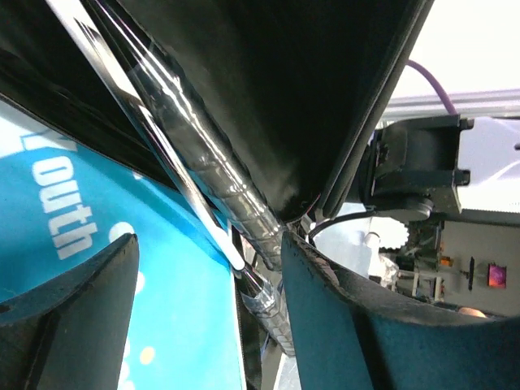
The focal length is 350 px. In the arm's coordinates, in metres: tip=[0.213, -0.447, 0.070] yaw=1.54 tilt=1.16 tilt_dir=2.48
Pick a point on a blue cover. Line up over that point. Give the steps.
Blue cover: pixel (27, 201)
Where the gripper would land: (153, 233)
Error right in the picture ≈ -0.057 m
Error up in the picture ≈ 0.018 m
Picture right, in the arm's axes = (cos(yaw), sin(yaw)) = (cos(1.54), sin(1.54)) = (0.031, 1.000)
Picture up, in the arm's axes = (-sin(yaw), cos(yaw)) = (-1.000, 0.031)
Move = error right · picture right + error up · picture up = -0.057 · (0.031, 1.000) + 0.018 · (-1.000, 0.031) = (-0.020, -0.056) m
Goal = tip + move = (0.213, -0.447) + (-0.020, -0.056) = (0.193, -0.503) m
Distance to move = √((-0.020)² + (-0.056)²) = 0.059 m
Lined up before the move (within 0.02 m)? 0.059 ≥ 0.02, so no
